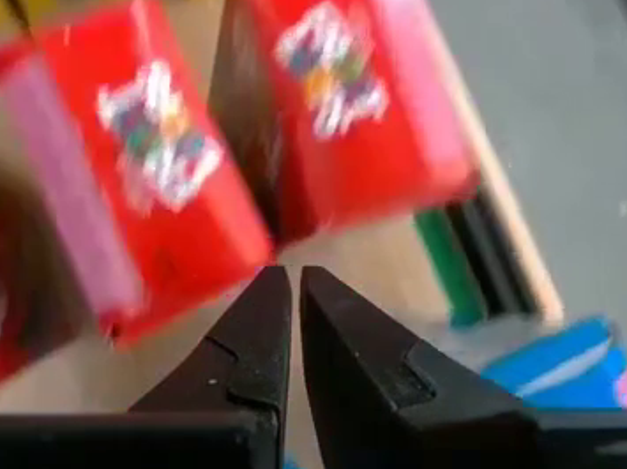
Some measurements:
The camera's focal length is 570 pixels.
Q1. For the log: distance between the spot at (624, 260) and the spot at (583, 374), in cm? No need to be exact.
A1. 132 cm

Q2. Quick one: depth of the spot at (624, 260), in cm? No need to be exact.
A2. 131 cm

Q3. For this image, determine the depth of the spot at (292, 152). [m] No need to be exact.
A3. 0.13 m

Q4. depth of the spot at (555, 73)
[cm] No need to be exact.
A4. 132 cm

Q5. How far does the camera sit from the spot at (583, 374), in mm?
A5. 134 mm

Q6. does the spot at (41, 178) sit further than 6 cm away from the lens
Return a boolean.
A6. true

